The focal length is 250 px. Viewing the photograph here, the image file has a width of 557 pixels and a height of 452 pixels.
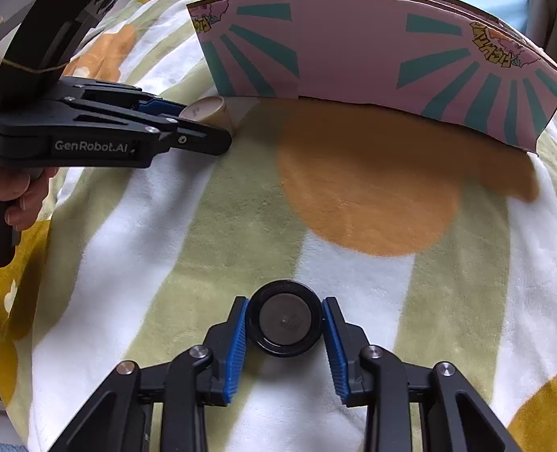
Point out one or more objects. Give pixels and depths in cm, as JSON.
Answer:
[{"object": "small black cylindrical lens", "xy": [286, 318], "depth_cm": 10.5}]

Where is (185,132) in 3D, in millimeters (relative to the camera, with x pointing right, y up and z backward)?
(-53, 54, -128)

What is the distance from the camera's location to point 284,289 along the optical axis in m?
0.110

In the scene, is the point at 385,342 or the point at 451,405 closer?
the point at 451,405

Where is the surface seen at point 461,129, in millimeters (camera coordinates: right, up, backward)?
(148, 82, -151)

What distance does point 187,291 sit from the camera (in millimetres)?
135

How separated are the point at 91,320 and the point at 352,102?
0.808 ft

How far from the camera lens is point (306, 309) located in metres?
0.106

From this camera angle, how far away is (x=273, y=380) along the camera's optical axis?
0.109 meters

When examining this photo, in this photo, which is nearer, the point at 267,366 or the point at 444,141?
the point at 267,366

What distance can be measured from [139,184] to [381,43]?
202 mm

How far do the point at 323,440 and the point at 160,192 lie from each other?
0.185 metres

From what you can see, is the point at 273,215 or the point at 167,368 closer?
the point at 167,368

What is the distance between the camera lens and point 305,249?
0.452 feet

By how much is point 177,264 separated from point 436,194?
168 millimetres

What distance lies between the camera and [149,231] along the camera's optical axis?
15.2 centimetres

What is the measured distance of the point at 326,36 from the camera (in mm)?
134

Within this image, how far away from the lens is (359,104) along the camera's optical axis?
175 millimetres
